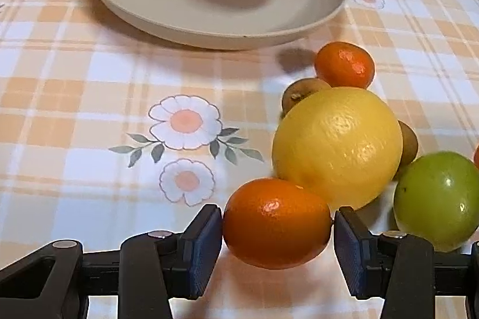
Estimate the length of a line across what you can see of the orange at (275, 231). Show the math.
Physical size ≈ 3.2 cm
Edge pixels: (268, 269), (286, 180)
Size in pixels = √((286 - 268)² + (269 - 180)²) = 91 px
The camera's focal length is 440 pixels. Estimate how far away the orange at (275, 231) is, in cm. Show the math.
Depth = focal length · physical size / size in pixels = 440 · 3.2 / 91 = 15.5 cm
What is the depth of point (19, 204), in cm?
17.6
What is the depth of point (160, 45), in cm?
26.9
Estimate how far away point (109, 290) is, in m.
0.09
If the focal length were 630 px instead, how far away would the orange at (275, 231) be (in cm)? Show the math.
Depth = focal length · physical size / size in pixels = 630 · 3.2 / 91 = 22.2 cm
